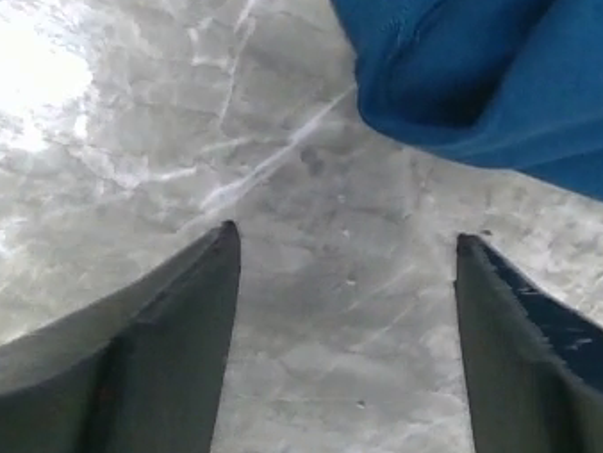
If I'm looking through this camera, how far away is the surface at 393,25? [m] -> 0.173
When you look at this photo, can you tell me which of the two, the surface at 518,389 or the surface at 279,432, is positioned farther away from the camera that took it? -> surface at 279,432
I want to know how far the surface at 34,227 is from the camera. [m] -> 0.186
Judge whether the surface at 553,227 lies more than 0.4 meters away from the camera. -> No.
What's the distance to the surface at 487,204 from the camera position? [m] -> 0.204
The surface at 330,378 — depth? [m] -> 0.219
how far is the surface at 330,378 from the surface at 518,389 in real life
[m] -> 0.133
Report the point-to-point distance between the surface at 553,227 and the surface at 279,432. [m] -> 0.106
